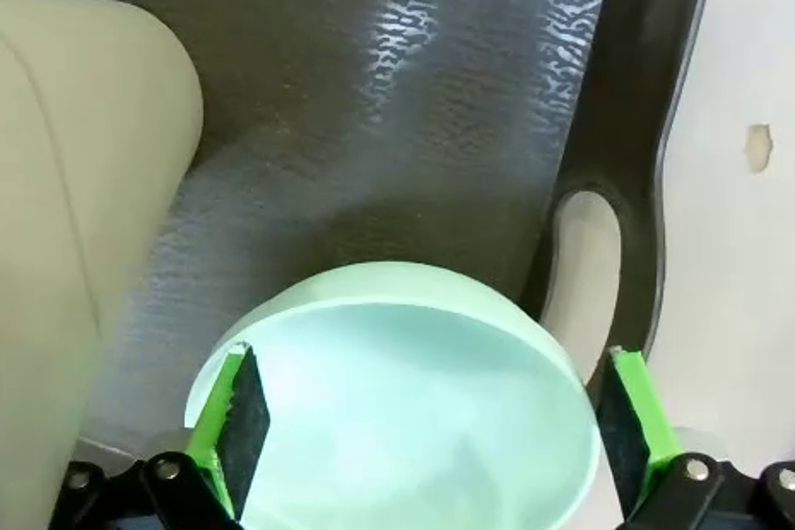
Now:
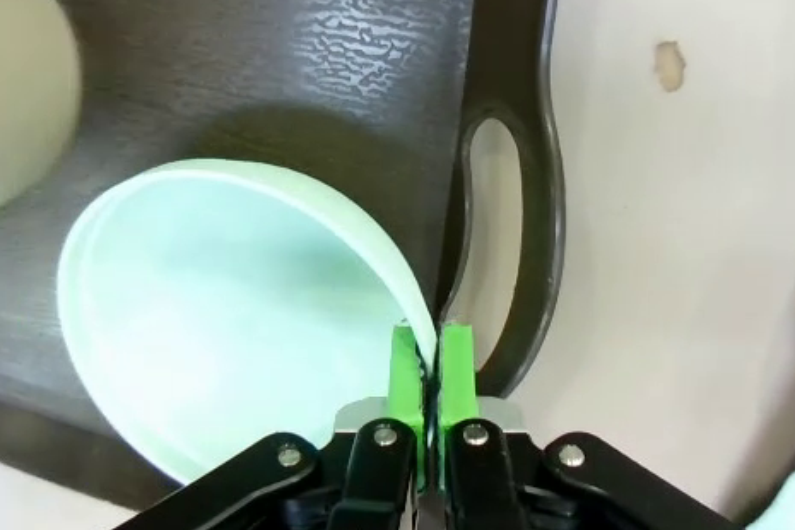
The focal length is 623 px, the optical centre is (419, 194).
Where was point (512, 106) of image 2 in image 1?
[620, 189]
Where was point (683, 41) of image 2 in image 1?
[773, 127]
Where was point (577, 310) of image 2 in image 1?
hidden
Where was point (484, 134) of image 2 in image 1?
[579, 201]
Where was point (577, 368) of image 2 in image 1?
hidden
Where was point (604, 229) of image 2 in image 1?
[673, 297]
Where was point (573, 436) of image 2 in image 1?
on the gripper
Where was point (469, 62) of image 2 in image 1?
[573, 130]
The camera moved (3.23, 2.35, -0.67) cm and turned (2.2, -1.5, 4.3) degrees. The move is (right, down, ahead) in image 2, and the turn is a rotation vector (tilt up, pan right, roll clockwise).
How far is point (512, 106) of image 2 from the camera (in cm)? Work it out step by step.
In image 1: (620, 189)
Lens distortion: small
Corrected for the turn = (620, 189) rotated by (-2.2, 1.5, -4.3) degrees = (638, 197)
Parallax in x = 638 − 512 = 126 px
Pixels from centre = 638 − 419 = 219 px
Depth = (focal length × move right − pixels from centre × move ahead) / parallax = (623 × 3.23 − 219 × (-0.67)) / 126 = (2012.29 − (-146.73)) / 126 = 2159.02 / 126 = 17.1 cm
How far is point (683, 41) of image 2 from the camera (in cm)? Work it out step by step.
In image 1: (773, 127)
Lens distortion: too large to triangulate
Estimated depth ≈ 17.6 cm
